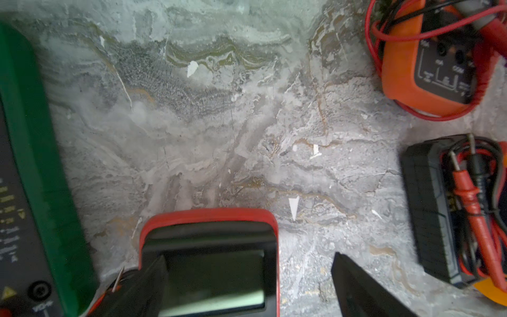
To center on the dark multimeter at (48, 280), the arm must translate left.
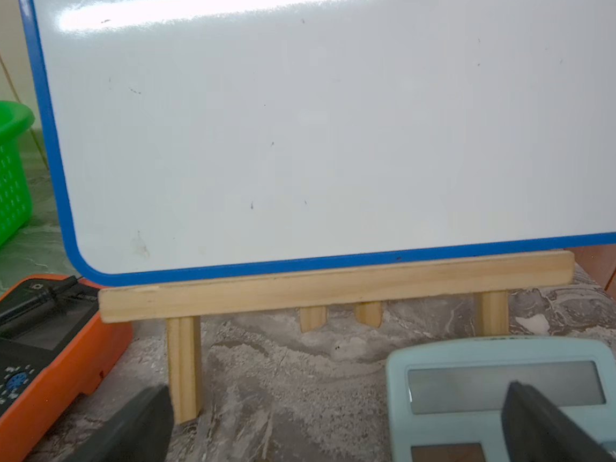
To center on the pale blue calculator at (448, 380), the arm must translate right.
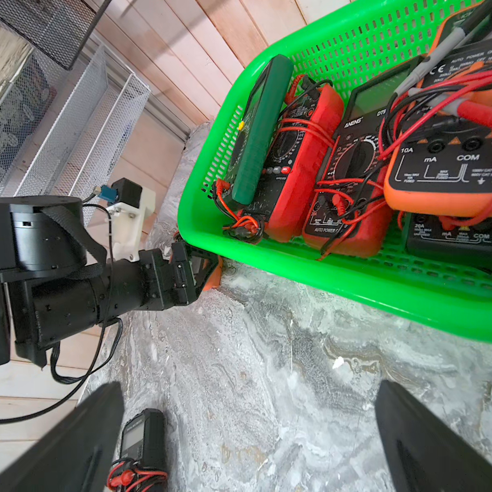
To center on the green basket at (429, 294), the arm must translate right.
